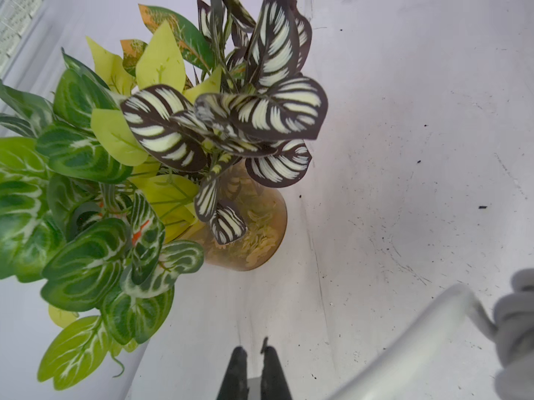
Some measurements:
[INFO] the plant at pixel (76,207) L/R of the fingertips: left
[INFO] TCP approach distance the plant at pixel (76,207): 8.8 cm
